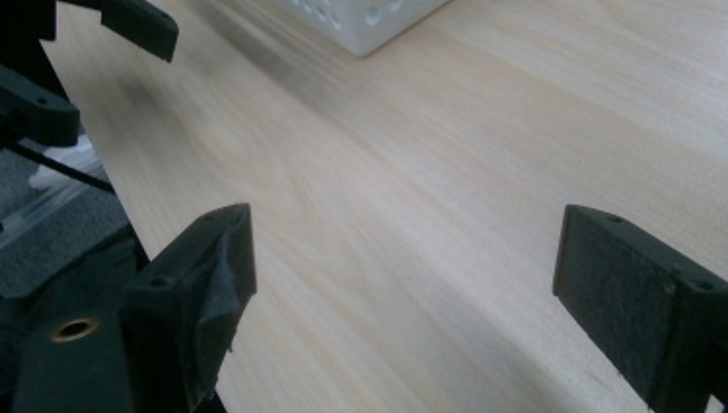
- more distant of the spot at x=582, y=168 / the spot at x=691, y=2: The spot at x=691, y=2
- more distant of the spot at x=690, y=279 / the spot at x=503, y=277: The spot at x=503, y=277
- more distant of the spot at x=384, y=223 / the spot at x=433, y=28: The spot at x=433, y=28
- the spot at x=577, y=160 depth value: 16.8 cm
- the spot at x=503, y=277 to the spot at x=582, y=168 straight line: 5.7 cm
